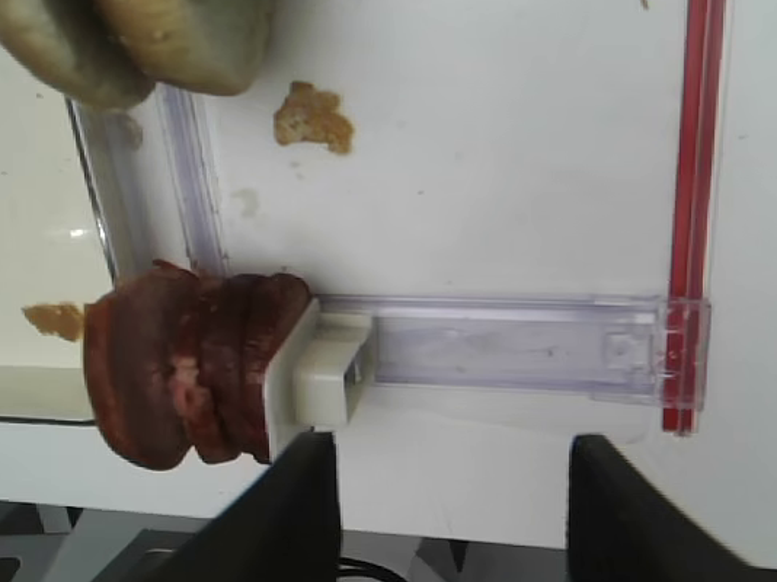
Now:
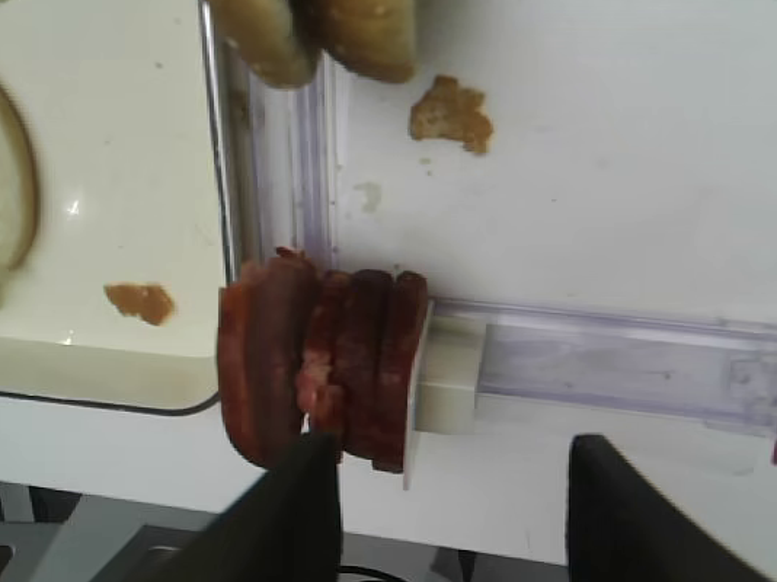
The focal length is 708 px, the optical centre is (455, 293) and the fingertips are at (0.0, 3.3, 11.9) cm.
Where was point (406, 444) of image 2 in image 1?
[270, 437]
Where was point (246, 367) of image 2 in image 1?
[112, 377]
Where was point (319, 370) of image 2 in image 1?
[187, 374]
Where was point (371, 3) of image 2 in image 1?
[149, 28]
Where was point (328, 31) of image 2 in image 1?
[130, 56]
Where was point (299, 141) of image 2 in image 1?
[176, 157]
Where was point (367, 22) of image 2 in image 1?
[154, 46]
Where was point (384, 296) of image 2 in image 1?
[248, 298]
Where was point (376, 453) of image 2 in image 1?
[253, 447]
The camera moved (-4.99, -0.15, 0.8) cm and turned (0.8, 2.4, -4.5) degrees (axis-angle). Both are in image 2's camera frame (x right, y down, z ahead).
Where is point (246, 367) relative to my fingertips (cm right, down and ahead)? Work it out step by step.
Same point in image 1: (112, 377)
Lens distortion: small
With the camera's turn undone = (112, 377) rotated by (-0.8, -2.4, 4.5) degrees = (68, 360)
Shift in x = 68 - 246 = -178 px
Pixels from centre = 68 - 455 = -387 px
Depth = (focal length * move right - pixels from centre * move ahead) / shift = (708 * (-4.99) - (-387) * 0.8) / (-178) = (-3532.92 - (-309.6)) / (-178) = -3223.32 / (-178) = 18.1 cm
Right of the camera = (x - centre x) * depth / focal length = (246 - 455) * 18.1 / 708 = -5.3 cm
Down from the camera = (y - centre y) * depth / focal length = (367 - 293) * 18.1 / 708 = 1.9 cm
From the fingertips = (right, down, depth) - fingertips = (-5.3, 1.9, 18.1) - (0.0, 3.3, 11.9) = (-5.3, -1.4, 6.2) cm
Between the fingers? no
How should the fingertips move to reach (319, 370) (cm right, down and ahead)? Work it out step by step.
Same point in image 1: (187, 374)
Lens distortion: small
With the camera's turn undone = (187, 374) rotated by (-0.8, -2.4, 4.5) degrees = (146, 363)
Shift in x = 146 - 319 = -173 px
Pixels from centre = 146 - 455 = -309 px
Depth = (focal length * move right - pixels from centre * move ahead) / shift = (708 * (-4.99) - (-309) * 0.8) / (-173) = (-3532.92 - (-247.2)) / (-173) = -3285.72 / (-173) = 19.0 cm
Right of the camera = (x - centre x) * depth / focal length = (319 - 455) * 19.0 / 708 = -3.6 cm
Down from the camera = (y - centre y) * depth / focal length = (370 - 293) * 19.0 / 708 = 2.1 cm
From the fingertips = (right, down, depth) - fingertips = (-3.6, 2.1, 19.0) - (0.0, 3.3, 11.9) = (-3.6, -1.2, 7.1) cm
Between the fingers? no
